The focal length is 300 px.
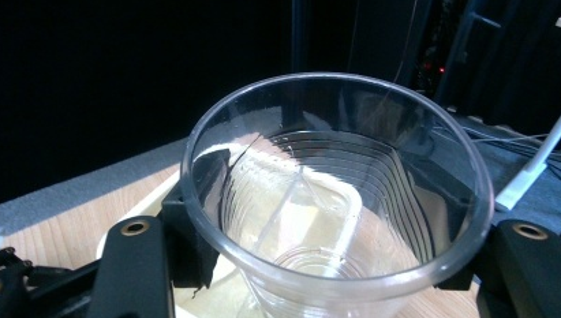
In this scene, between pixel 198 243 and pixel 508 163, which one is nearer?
pixel 198 243

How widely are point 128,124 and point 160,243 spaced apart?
1302mm

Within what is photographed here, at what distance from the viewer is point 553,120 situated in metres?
1.54

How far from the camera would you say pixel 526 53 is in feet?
4.92

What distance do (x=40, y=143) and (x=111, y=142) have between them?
0.23 meters

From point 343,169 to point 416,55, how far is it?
1289mm

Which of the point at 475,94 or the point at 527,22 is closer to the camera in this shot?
the point at 527,22

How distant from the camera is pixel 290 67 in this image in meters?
1.38

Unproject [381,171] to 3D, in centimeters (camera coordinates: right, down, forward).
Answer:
(4.8, 0.6, 14.1)

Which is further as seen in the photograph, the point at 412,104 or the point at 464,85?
the point at 464,85

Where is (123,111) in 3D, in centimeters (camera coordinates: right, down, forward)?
(-61.9, -18.9, 116.6)

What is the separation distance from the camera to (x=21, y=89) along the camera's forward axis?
0.94 meters

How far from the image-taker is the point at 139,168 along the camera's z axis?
4.502 ft

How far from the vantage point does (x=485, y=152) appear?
1568 millimetres

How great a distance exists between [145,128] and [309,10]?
0.86 metres

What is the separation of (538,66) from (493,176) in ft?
2.07

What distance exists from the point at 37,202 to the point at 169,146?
0.57m

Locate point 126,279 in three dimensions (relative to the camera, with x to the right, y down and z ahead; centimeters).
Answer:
(-2.8, 2.2, 5.4)

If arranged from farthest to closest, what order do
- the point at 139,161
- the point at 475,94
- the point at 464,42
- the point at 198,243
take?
1. the point at 475,94
2. the point at 139,161
3. the point at 464,42
4. the point at 198,243

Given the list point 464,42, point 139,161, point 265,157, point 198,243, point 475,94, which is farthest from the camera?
point 475,94

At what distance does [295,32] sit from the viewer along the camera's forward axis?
4.199 feet

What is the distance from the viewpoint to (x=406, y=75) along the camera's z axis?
1.27 meters

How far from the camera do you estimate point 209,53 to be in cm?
124.9
